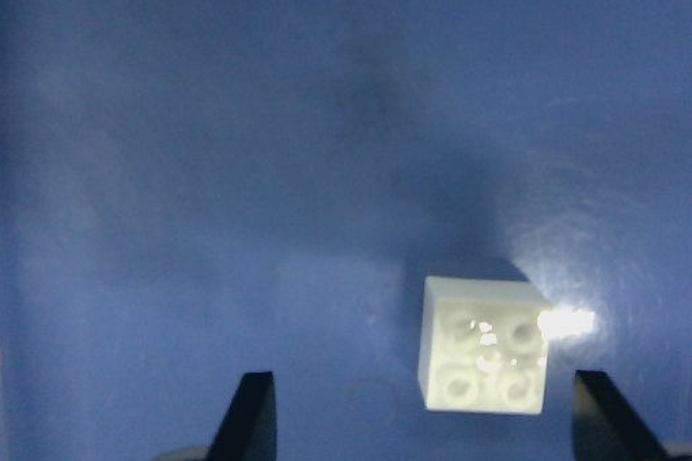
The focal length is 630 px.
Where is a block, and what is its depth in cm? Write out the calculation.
Location: (483, 351)
Edges: (480, 411), (487, 281)
Span in pixels = √((487 - 480)² + (411 - 281)²) = 130 px
Physical span ≈ 3.7 cm
Depth = focal length × physical span / span in pixels = 630 × 3.7 / 130 = 17.9 cm
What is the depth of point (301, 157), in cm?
18.5
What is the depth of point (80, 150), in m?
0.181
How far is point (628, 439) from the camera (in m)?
0.118
